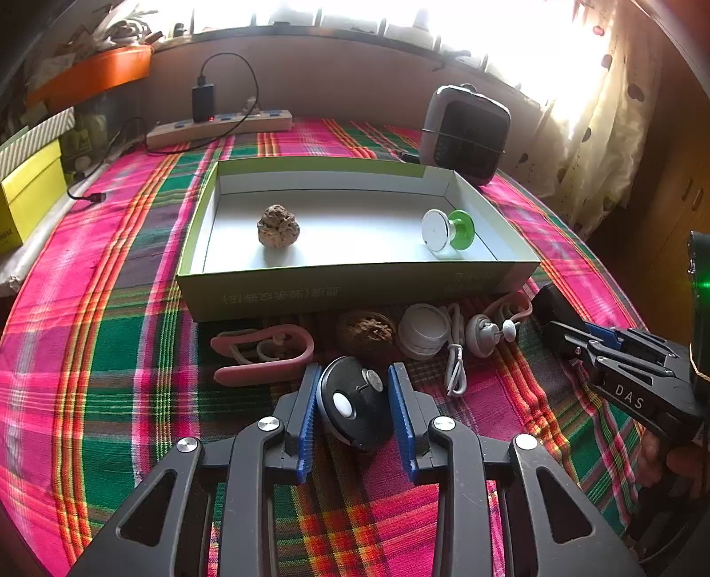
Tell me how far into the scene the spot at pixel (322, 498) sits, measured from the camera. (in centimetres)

about 8.8 centimetres

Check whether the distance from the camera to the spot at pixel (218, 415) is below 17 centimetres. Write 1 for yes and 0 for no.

1

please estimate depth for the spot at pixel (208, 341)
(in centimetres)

about 12.8 centimetres

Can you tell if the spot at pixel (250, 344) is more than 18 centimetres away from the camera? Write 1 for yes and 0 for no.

0

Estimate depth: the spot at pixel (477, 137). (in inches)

about 11.5 inches

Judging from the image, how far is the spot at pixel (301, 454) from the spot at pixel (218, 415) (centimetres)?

about 6.2 centimetres

